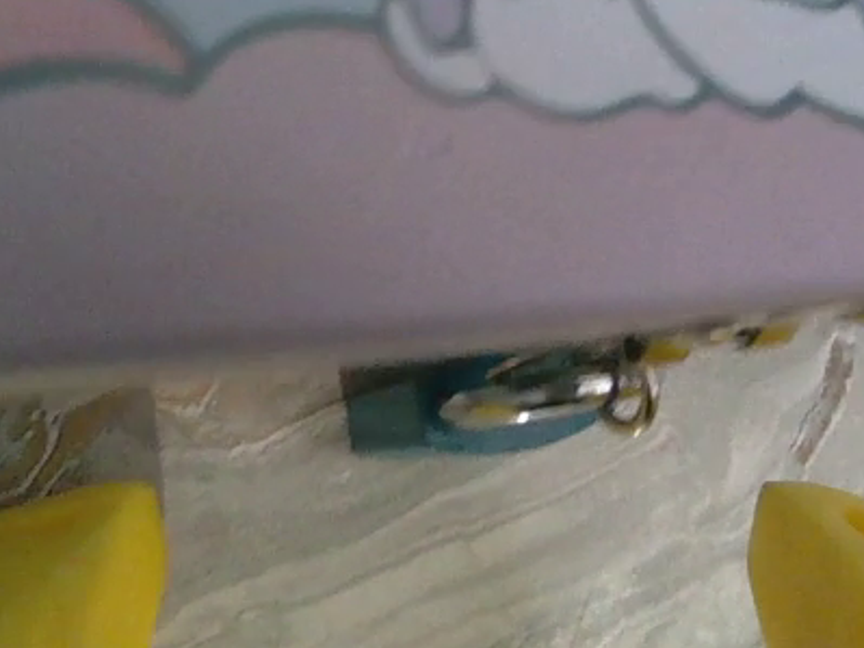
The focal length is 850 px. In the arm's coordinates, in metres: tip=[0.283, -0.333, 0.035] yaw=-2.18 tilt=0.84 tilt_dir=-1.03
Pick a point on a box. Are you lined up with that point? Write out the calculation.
Box: at (393, 16)
Going straight down, the gripper lands at: (398, 523)
Gap right in the picture ≈ -0.029 m
Gap up in the picture ≈ 0.026 m
Picture right, in the arm's axes = (cos(yaw), sin(yaw)) = (cos(-2.18), sin(-2.18)) = (-0.572, -0.820)
Picture up, in the arm's axes = (-sin(yaw), cos(yaw)) = (0.820, -0.572)
Move = gap right × picture right + gap up × picture up = -0.029 × (-0.572, -0.820) + 0.026 × (0.820, -0.572) = (0.038, 0.009) m
New position = tip + move = (0.283, -0.333) + (0.038, 0.009) = (0.321, -0.324) m
Distance to move = √(0.038² + 0.009²) = 0.039 m
Lined up (within 0.02 m)? 0.039 ≥ 0.02, so no
